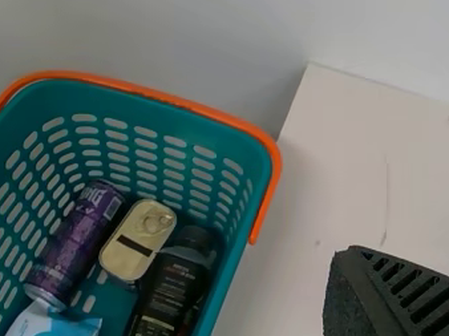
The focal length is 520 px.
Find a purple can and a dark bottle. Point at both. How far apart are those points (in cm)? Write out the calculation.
Purple can: pixel (69, 254), depth ≈ 57.1 cm
Dark bottle: pixel (176, 283), depth ≈ 53.9 cm
Gap in the image plane ≈ 12.0 cm
Depth gap = 57.1 − 53.9 = 3.2 cm
Total distance = √(gap in the image plane² + depth gap²) = √(12.0² + 3.2²) = 12.4 cm
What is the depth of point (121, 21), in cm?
65.2
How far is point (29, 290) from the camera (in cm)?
56.4
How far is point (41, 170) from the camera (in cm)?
56.3
